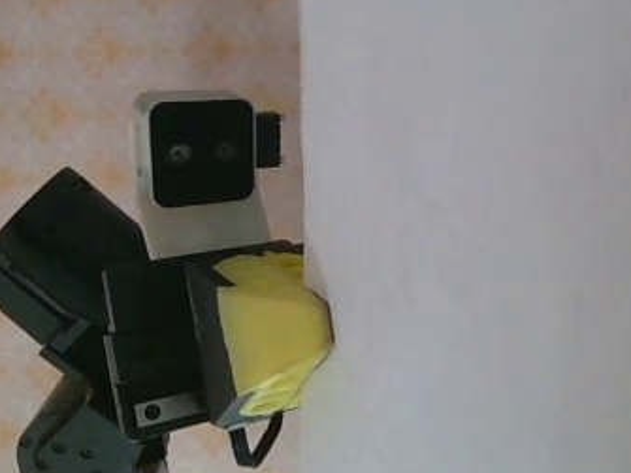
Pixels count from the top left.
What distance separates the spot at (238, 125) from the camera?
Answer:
0.293 meters, roughly.
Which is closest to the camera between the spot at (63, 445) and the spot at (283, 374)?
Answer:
The spot at (283, 374), by the look of it.
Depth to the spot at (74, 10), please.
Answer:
Close to 0.849 meters.
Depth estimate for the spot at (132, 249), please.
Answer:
About 0.358 meters from the camera.
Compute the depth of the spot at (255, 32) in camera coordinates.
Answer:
0.837 meters.
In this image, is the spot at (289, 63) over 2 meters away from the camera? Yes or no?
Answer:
no
